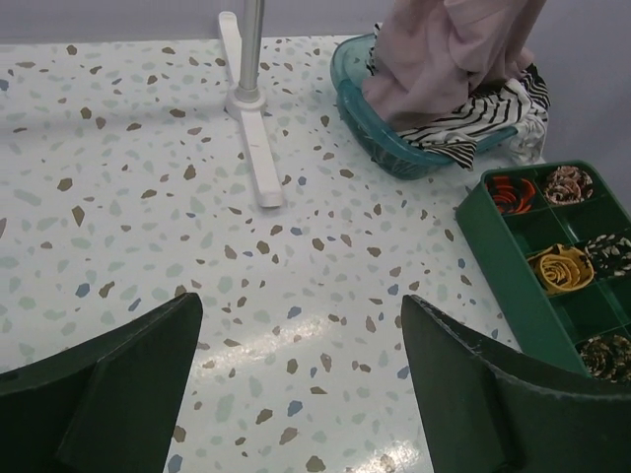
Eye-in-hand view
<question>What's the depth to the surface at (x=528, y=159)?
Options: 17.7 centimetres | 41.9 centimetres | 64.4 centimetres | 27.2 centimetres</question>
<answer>64.4 centimetres</answer>
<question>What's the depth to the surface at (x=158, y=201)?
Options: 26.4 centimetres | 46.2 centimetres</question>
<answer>46.2 centimetres</answer>
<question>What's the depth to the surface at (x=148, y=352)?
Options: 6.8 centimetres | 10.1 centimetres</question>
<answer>10.1 centimetres</answer>
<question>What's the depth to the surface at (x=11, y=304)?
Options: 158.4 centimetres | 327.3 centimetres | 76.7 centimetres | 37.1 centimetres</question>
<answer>37.1 centimetres</answer>
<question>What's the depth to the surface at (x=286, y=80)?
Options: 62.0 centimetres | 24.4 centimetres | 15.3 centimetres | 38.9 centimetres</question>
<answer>62.0 centimetres</answer>
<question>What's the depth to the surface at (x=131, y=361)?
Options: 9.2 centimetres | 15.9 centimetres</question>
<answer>9.2 centimetres</answer>
